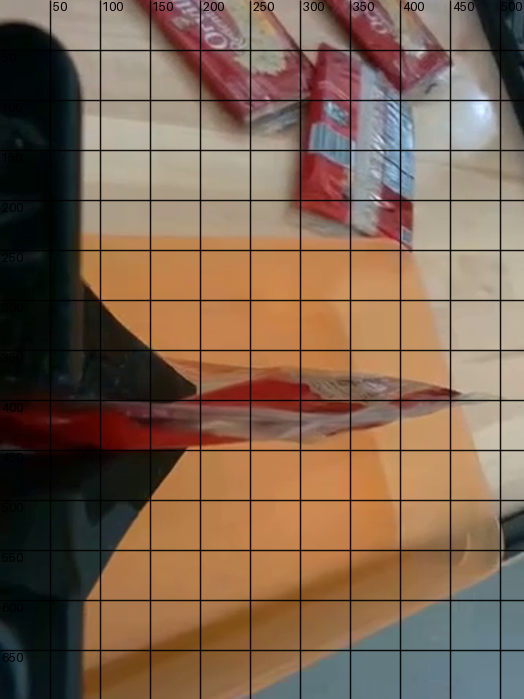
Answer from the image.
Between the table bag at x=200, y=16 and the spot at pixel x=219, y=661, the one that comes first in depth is the spot at pixel x=219, y=661.
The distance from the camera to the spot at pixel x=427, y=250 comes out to 389 mm.
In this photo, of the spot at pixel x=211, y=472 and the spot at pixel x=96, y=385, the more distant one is the spot at pixel x=211, y=472.
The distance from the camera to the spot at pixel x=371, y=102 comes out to 384 mm.
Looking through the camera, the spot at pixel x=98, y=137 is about 285 mm away.
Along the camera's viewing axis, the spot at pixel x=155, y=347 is 262 mm out.
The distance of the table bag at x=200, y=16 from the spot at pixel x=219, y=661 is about 400 mm.
